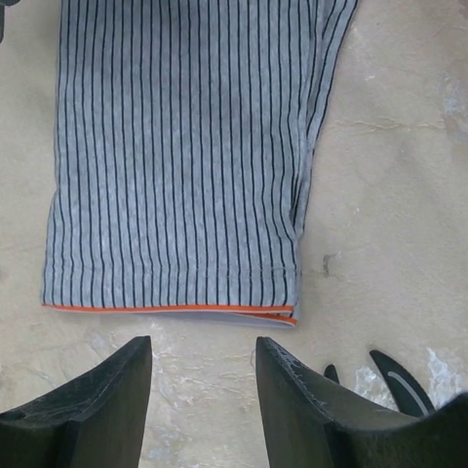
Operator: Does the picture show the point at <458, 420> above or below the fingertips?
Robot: In the picture, the point at <458, 420> is below the fingertips.
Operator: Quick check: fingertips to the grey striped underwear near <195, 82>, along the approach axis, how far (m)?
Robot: Estimated 0.176 metres.
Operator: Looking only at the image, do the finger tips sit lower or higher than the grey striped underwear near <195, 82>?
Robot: In the image, the finger tips appear lower than the grey striped underwear near <195, 82>.
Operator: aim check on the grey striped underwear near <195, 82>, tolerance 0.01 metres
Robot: No.
